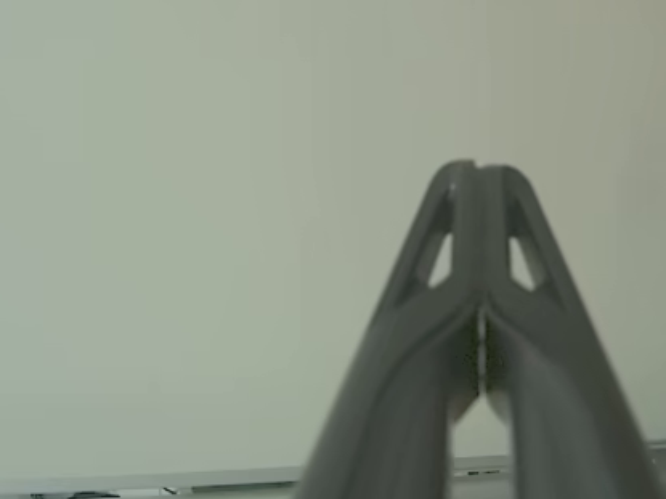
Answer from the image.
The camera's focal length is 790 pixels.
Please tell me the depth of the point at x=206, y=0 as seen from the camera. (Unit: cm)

around 63.6 centimetres

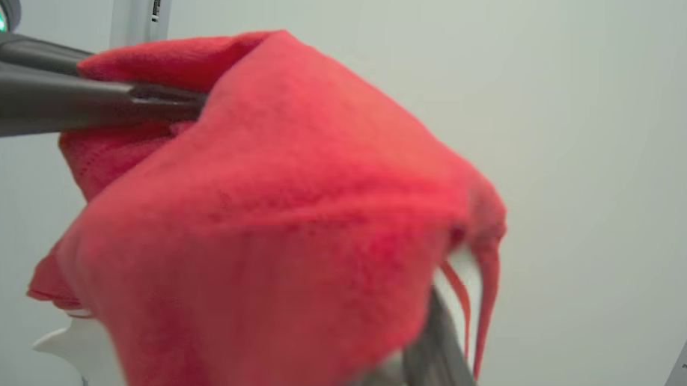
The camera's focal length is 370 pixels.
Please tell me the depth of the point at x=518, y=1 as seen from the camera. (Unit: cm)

around 48.7 centimetres

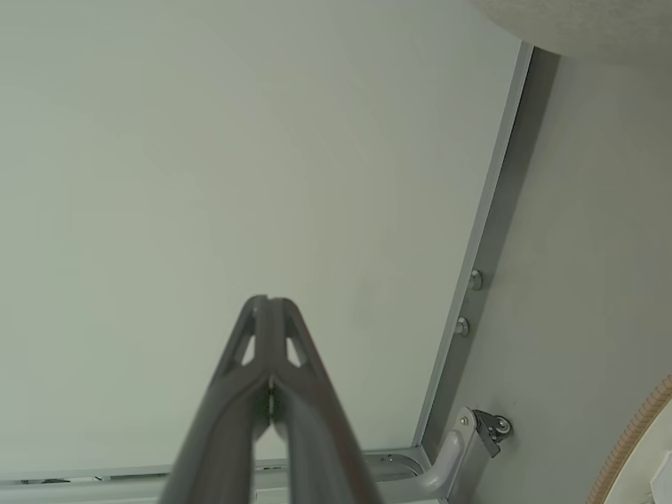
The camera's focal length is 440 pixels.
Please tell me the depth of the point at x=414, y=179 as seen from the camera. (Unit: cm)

around 69.9 centimetres

